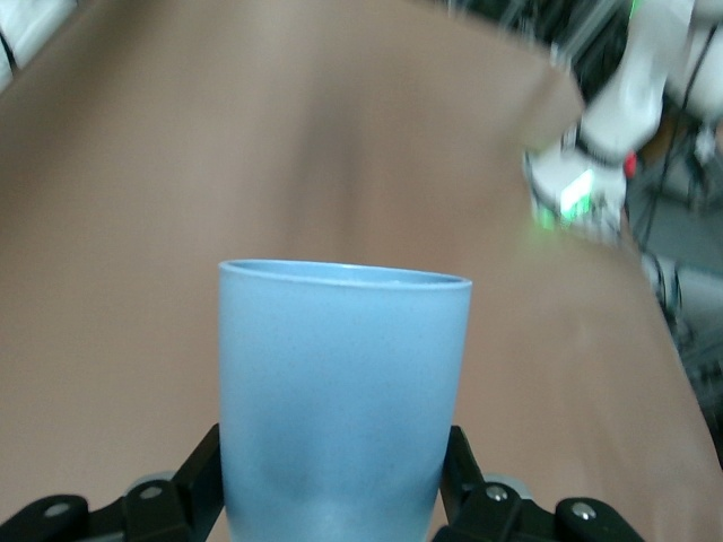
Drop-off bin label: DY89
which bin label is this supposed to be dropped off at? It goes to the bin labelled DY89.
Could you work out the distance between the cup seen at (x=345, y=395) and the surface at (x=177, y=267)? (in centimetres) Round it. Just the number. 52
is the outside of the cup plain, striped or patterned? plain with faint fine speckles
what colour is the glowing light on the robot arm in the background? green
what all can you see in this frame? A cup between black gripper fingers, a tan tabletop, and a white robot arm with cables and equipment in the background.
